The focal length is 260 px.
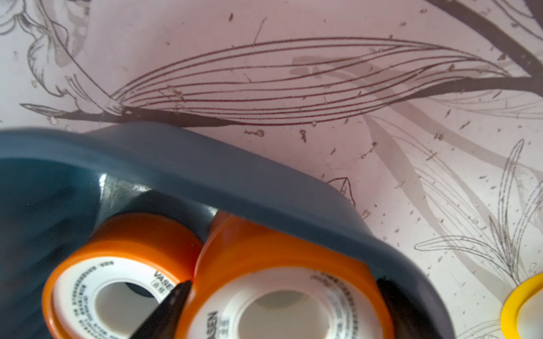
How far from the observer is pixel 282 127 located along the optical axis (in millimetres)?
123

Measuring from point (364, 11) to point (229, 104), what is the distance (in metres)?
0.070

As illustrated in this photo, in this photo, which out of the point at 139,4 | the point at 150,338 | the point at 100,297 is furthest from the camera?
the point at 100,297

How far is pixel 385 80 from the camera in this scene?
0.372ft

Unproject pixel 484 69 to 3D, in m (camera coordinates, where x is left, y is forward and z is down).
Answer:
(-0.096, 0.110, -0.042)

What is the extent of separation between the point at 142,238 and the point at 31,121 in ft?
0.246

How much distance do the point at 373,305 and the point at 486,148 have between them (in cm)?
10.2

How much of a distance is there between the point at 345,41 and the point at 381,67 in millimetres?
19

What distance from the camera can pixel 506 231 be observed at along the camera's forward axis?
0.454 feet

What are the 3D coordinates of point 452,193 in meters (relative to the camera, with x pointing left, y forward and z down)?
(-0.094, 0.132, 0.011)

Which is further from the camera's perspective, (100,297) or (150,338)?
(100,297)

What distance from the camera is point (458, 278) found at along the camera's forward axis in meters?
0.150

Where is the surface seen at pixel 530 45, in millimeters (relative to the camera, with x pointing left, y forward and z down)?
(-114, 106, -51)

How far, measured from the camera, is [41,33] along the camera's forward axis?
0.114m

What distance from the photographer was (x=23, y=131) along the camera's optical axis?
60 mm

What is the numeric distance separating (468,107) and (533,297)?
0.383 ft

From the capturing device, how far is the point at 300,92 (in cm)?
11.7

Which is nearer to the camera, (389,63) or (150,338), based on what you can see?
(150,338)

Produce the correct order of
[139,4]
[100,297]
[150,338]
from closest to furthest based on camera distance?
[150,338], [139,4], [100,297]

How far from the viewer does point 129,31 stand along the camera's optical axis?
0.366 feet

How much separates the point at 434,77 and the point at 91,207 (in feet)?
0.562

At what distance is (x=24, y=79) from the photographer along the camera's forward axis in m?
0.121

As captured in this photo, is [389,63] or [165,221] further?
[165,221]
